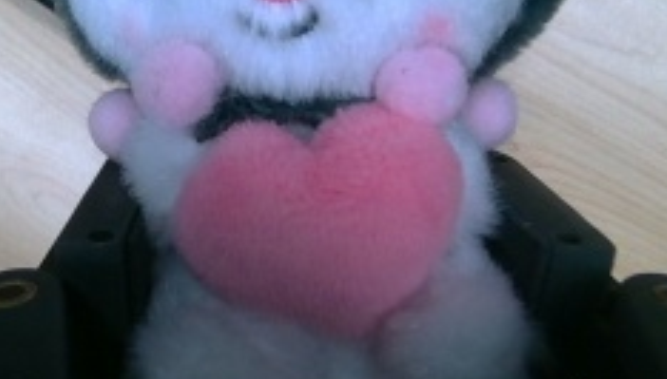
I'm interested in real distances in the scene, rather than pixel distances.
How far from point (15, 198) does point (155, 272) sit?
0.27m

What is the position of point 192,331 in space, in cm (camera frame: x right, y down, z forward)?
(-1.7, 1.7, 7.3)

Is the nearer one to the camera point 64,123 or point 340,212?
point 340,212

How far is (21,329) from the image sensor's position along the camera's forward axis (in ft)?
0.20

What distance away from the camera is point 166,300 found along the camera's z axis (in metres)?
0.08

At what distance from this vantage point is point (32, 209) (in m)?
0.31

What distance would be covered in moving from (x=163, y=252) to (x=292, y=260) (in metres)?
0.02

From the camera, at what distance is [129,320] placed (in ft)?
0.24

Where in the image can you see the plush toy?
(300, 141)

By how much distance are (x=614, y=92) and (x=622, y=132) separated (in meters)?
0.02

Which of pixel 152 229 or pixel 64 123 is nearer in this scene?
pixel 152 229

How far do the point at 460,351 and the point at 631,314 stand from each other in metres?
0.02

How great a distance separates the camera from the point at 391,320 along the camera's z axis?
7.1cm

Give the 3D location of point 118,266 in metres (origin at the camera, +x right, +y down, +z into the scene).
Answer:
(-0.025, 0.009, 0.071)

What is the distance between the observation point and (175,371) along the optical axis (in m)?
0.07

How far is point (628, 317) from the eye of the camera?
0.07 metres

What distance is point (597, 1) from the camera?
12.03 inches

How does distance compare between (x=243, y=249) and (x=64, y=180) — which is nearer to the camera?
(x=243, y=249)
